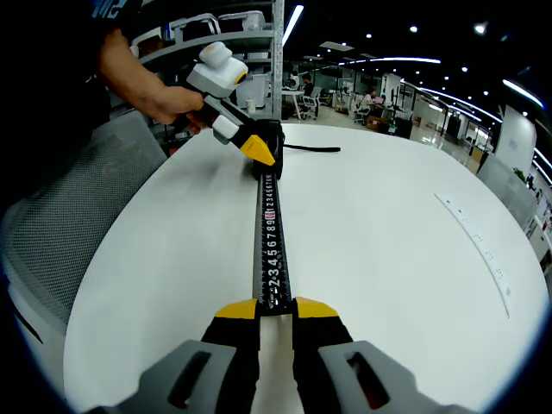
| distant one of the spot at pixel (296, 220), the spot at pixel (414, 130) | The spot at pixel (414, 130). |
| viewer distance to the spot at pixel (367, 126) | 390.2 centimetres. |
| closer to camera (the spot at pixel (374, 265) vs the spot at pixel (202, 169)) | The spot at pixel (374, 265). |
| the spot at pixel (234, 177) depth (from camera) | 29.1 centimetres. |
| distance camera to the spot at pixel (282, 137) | 25.9 centimetres. |
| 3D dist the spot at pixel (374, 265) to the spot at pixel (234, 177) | 24.2 centimetres. |
